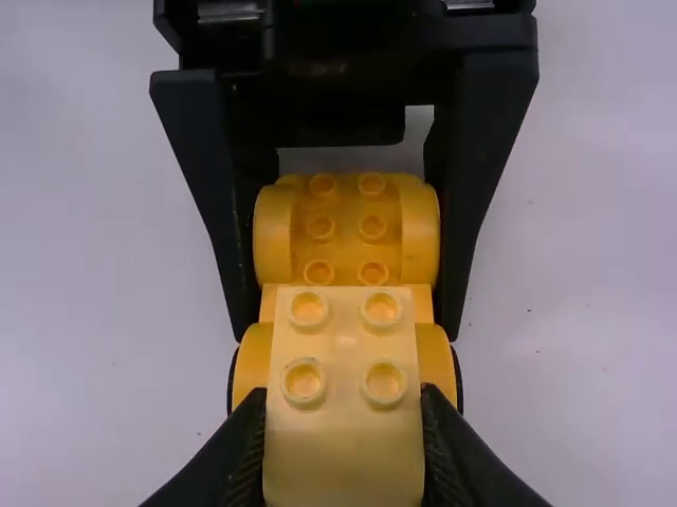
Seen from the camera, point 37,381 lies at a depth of 14 cm.
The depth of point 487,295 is 15 cm.
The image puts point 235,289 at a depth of 12 cm.
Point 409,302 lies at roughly 10 cm from the camera.
